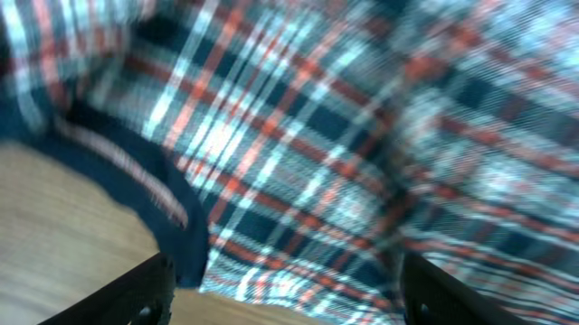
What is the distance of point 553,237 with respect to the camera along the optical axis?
0.578 feet

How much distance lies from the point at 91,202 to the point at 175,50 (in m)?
0.11

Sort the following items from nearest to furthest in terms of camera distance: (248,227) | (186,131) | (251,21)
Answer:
(251,21) → (186,131) → (248,227)

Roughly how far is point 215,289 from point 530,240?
0.20 m

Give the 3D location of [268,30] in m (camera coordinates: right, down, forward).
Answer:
(-0.010, -0.061, 0.133)

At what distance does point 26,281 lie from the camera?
202 millimetres

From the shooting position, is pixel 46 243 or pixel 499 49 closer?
pixel 499 49

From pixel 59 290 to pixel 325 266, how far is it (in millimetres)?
189

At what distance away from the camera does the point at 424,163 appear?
163 mm

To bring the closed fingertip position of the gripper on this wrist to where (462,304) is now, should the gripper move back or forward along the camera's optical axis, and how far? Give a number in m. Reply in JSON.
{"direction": "back", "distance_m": 0.032}

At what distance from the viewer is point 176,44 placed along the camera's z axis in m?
0.14

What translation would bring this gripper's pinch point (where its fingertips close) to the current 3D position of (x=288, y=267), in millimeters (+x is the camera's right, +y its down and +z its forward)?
(0, 34, 95)

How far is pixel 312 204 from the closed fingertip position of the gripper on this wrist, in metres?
0.08

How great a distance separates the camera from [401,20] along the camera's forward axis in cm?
13.2

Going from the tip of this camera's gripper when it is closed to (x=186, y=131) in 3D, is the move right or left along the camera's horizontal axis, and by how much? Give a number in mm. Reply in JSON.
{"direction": "left", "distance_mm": 53}

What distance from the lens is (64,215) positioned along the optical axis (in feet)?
0.59

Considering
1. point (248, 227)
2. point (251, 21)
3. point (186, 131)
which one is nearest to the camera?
point (251, 21)

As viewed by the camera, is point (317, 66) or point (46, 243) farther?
point (46, 243)

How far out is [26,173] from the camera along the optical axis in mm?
165

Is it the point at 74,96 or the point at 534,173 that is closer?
the point at 74,96

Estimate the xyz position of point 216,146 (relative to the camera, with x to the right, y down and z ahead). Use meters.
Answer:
(-0.039, -0.009, 0.157)

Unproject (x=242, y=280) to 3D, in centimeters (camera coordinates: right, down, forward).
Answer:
(-3.2, 7.9, 19.6)

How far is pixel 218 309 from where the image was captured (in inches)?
8.58

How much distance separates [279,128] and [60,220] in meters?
0.15

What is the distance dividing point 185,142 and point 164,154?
0.01 metres

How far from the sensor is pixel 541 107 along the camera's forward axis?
0.15 m

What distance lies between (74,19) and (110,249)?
13.9cm
